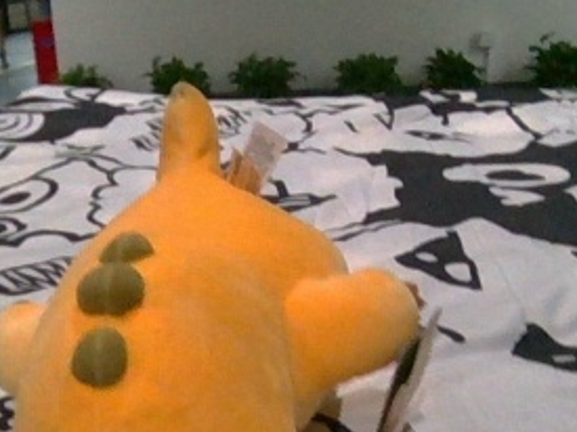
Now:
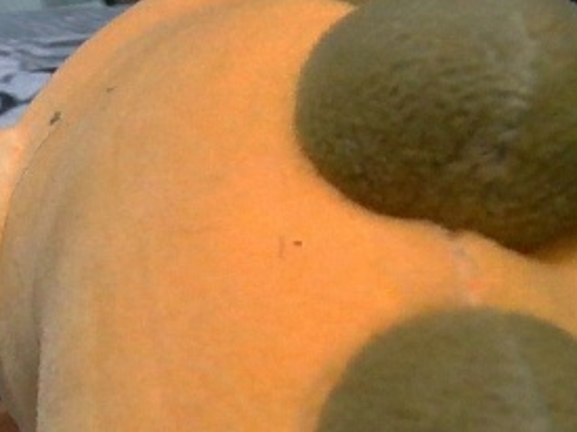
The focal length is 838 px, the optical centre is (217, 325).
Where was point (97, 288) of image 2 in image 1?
moved
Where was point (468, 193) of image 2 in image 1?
moved
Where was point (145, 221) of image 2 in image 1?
moved
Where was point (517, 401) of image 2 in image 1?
moved
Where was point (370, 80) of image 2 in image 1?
moved
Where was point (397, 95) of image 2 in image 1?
moved
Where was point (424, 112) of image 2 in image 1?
moved
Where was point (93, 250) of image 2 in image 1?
moved
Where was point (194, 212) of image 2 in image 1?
moved
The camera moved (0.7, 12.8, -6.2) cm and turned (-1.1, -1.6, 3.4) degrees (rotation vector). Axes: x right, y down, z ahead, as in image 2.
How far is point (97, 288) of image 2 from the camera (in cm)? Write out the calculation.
Match in image 1: it moved, so can't triangulate
Depth ≈ 7.1 cm
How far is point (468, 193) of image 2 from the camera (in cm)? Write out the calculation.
Match in image 1: it moved, so can't triangulate
Depth ≈ 5.7 cm
